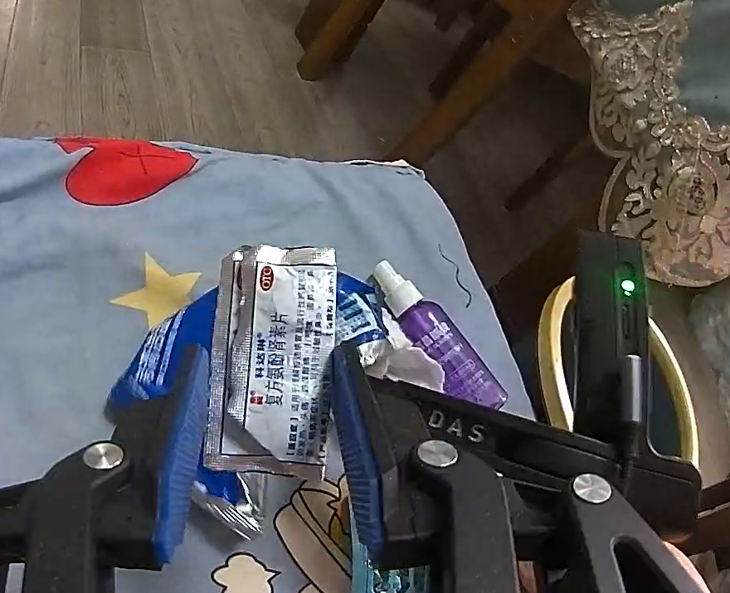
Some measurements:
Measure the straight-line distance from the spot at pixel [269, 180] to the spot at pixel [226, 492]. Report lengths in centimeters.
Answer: 21.9 cm
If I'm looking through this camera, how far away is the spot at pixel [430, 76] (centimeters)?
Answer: 117.9 cm
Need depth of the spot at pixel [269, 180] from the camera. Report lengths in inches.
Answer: 13.6 in
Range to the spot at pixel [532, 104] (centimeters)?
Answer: 145.5 cm
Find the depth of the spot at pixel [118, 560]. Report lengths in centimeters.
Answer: 6.2 cm
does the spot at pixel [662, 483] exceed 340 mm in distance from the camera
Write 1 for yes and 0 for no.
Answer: 0
